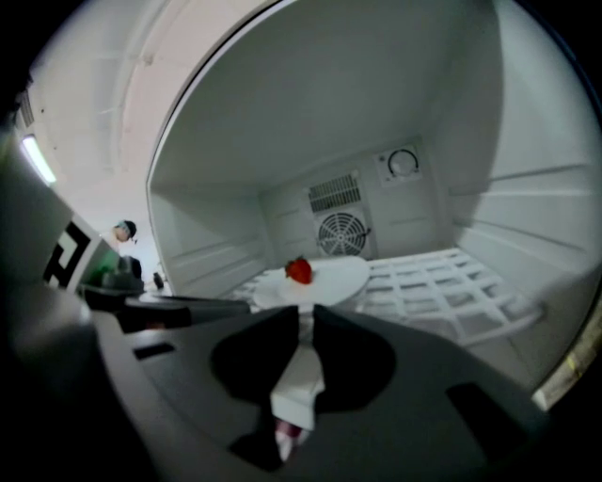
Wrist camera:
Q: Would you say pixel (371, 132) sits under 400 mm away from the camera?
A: Yes.
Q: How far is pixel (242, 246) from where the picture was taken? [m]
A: It's about 0.257 m away.
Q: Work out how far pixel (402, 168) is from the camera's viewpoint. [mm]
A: That's 173 mm.
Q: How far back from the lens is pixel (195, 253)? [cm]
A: I'd say 17.9 cm.
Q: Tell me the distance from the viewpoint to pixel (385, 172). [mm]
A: Its depth is about 186 mm.
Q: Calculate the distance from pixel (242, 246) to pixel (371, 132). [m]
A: That's roughly 0.276 m.
